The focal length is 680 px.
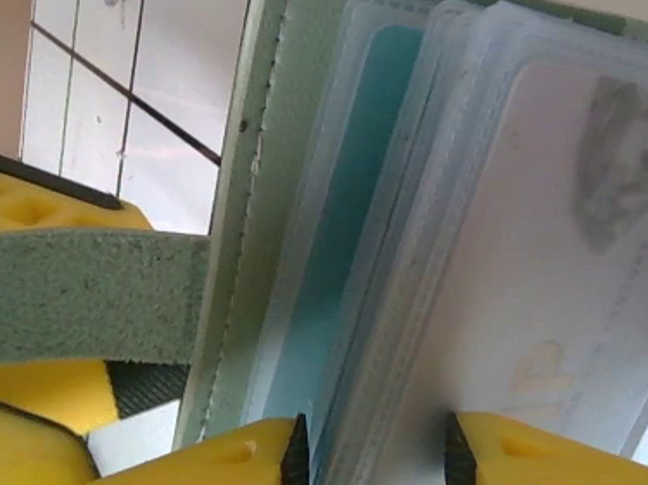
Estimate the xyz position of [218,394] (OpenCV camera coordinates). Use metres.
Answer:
(-0.014, 0.021, 0.096)

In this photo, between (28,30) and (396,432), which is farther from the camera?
(28,30)

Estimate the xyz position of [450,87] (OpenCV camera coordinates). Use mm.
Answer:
(14, -17, 72)

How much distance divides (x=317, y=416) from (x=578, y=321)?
0.038 m

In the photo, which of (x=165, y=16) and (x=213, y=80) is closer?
(x=213, y=80)

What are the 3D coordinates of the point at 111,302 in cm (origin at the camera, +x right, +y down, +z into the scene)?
(-3.0, 0.9, 10.1)

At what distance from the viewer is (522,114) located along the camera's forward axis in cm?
7.1

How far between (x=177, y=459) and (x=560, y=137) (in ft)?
0.185

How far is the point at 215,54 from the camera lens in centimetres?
25.2

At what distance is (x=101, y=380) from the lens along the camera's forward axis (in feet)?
0.400

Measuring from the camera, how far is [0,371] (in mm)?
122

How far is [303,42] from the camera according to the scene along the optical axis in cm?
7.7

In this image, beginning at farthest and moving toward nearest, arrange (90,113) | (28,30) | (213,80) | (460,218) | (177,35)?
(28,30) → (90,113) → (177,35) → (213,80) → (460,218)

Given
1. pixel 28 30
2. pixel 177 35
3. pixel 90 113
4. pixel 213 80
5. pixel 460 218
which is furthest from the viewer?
pixel 28 30

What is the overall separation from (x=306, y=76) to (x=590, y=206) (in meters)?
0.038

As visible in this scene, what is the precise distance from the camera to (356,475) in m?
0.089

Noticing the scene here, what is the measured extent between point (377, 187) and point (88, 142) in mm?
327

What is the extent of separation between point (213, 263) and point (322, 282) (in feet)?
0.048

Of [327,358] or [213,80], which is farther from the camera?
[213,80]

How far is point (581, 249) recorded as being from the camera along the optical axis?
0.086 m

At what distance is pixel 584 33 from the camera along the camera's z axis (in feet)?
0.231

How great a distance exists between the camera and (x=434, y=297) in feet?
0.258
